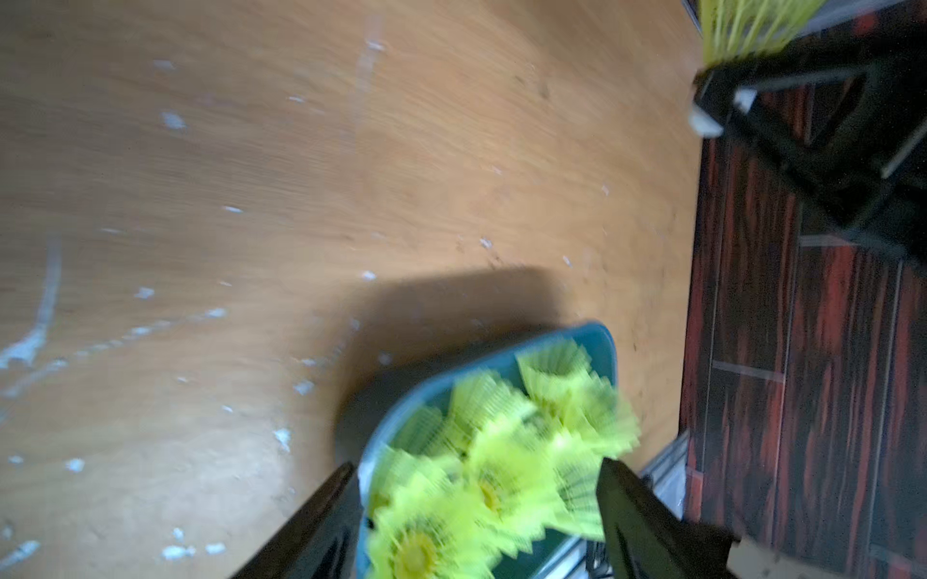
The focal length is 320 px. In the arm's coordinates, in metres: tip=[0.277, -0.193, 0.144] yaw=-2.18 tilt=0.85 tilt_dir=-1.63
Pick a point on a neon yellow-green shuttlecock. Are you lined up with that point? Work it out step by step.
Neon yellow-green shuttlecock: at (507, 465)
Spot straight below the gripper: (314, 372)
Gap right in the picture ≈ 0.104 m
Gap up in the picture ≈ -0.071 m
Picture right, in the arm's axes = (cos(yaw), sin(yaw)) = (cos(-2.18), sin(-2.18)) = (-0.572, -0.820)
Picture up, in the arm's axes = (-sin(yaw), cos(yaw)) = (0.820, -0.572)
Move = gap right · picture right + gap up · picture up = 0.104 · (-0.572, -0.820) + (-0.071) · (0.820, -0.572) = (-0.118, -0.045) m
Target = tip + move = (0.277, -0.193) + (-0.118, -0.045) = (0.159, -0.238) m
Distance to move = √((-0.118)² + (-0.045)²) = 0.126 m
Lined up (within 0.02 m)? 0.126 ≥ 0.02, so no
